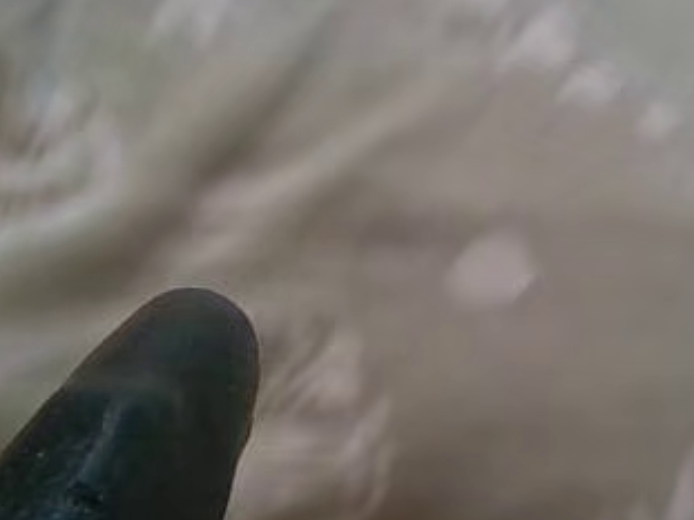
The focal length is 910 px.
Q: Estimate depth: the spot at (239, 364). In inches, please. A rough figure will do.
A: roughly 4 inches
Q: Tell me the distance between the camera and the spot at (101, 139). In inches, please. A rough figure will do.
A: roughly 11 inches
Q: please estimate depth for the spot at (47, 230)
In inches, please. A rough figure will do.
A: roughly 10 inches
